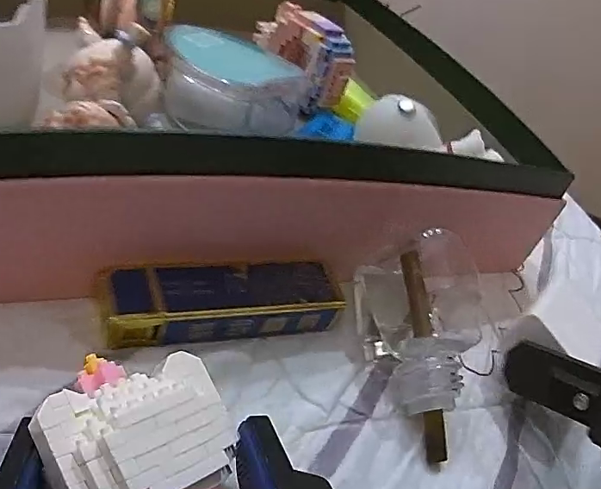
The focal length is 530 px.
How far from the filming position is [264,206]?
0.157 metres

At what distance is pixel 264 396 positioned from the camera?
0.495ft

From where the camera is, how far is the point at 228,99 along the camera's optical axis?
207 mm

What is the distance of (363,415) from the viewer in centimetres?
16.0

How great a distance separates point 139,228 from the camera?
14.2 cm

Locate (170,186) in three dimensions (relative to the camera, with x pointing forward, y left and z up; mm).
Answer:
(137, 34, 15)

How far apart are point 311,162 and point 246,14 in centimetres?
23.8

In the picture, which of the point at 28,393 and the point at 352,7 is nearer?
the point at 28,393

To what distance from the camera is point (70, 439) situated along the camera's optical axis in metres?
0.090

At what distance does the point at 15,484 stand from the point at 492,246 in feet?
0.685

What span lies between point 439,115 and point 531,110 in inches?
69.36

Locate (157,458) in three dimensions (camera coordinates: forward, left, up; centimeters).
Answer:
(9.3, 2.6, -4.1)

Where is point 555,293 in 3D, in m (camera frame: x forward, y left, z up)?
(0.199, -0.106, -0.017)

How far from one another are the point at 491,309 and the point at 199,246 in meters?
0.139

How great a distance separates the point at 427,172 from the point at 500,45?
5.559 feet

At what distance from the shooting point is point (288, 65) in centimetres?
23.2

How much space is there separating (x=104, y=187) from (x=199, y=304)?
0.146ft

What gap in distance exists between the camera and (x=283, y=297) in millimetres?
167

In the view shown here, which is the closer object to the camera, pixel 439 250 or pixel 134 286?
pixel 134 286

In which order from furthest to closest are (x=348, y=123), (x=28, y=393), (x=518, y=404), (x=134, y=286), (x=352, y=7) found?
(x=352, y=7) → (x=348, y=123) → (x=518, y=404) → (x=134, y=286) → (x=28, y=393)

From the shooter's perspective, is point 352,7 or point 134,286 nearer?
point 134,286

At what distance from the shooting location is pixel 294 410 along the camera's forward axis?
0.497 ft

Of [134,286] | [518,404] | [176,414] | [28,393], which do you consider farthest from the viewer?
[518,404]
